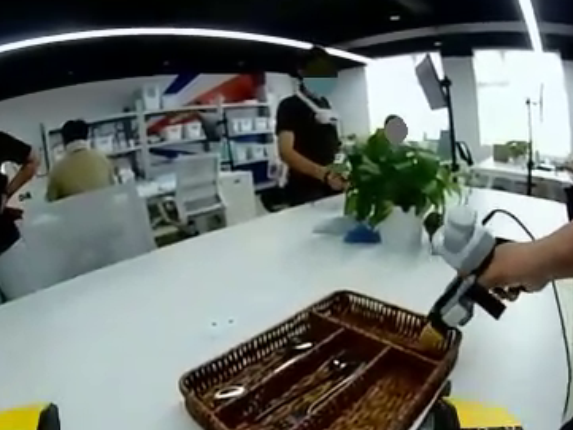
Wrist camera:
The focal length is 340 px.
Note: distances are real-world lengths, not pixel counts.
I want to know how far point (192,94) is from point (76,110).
210.2 cm
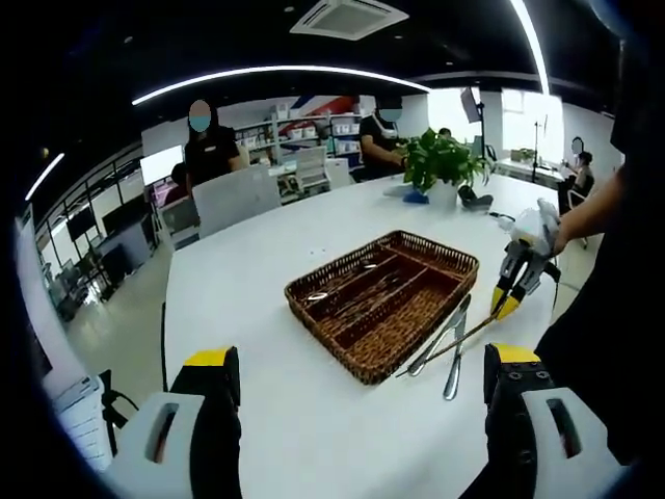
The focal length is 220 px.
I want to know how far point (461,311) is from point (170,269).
94.0 cm
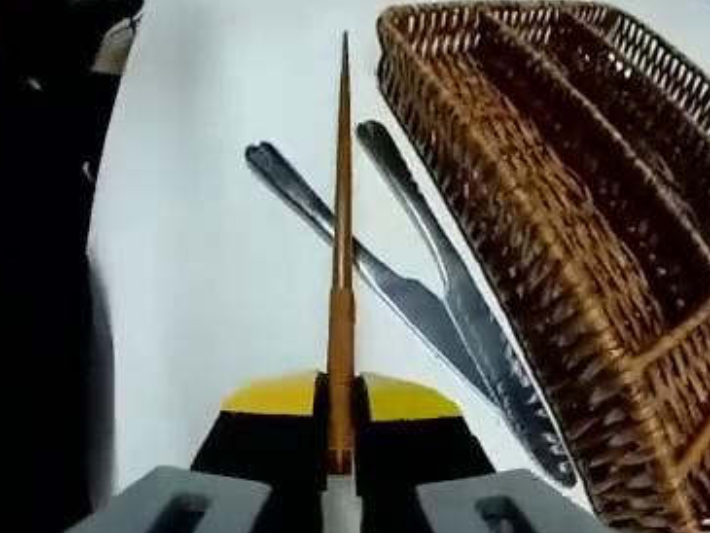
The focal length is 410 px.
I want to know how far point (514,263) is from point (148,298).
17.1 cm
